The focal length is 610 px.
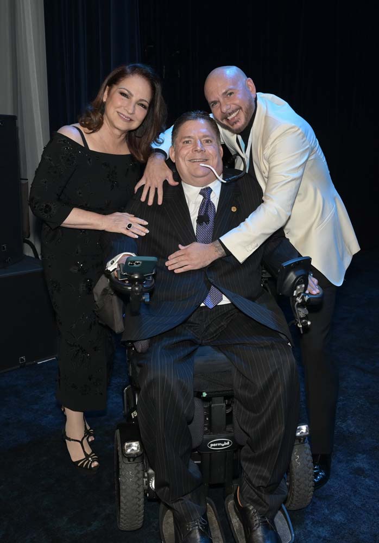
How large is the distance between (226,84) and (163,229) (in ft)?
1.89

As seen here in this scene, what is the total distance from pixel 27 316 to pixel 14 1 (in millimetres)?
2091

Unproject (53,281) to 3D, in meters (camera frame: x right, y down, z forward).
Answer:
(-0.53, 0.04, 2.38)

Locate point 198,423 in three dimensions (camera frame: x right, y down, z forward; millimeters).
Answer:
(29, 490, 1964)

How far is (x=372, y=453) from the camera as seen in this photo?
8.55ft

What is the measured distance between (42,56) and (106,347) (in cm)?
244

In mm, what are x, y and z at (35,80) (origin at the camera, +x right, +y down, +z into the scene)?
(-1044, -1295, 4125)

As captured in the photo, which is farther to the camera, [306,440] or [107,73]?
[107,73]

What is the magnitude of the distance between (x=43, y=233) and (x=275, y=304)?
3.08ft

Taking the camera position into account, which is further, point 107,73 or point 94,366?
point 107,73

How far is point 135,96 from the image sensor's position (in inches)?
90.3

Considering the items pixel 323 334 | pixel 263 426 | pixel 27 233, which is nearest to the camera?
pixel 263 426

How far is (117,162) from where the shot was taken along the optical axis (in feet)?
7.80

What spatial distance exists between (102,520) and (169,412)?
2.15 ft

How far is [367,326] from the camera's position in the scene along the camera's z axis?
4.13m

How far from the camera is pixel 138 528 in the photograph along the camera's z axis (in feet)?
6.98

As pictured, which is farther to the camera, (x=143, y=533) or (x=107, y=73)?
(x=107, y=73)

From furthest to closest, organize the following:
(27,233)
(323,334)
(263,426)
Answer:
(27,233) > (323,334) > (263,426)

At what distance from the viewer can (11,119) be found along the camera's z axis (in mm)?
3318

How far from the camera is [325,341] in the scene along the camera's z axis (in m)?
2.30

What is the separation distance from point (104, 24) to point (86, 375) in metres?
2.55

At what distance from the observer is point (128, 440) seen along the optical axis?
2070mm

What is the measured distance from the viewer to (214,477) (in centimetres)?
204
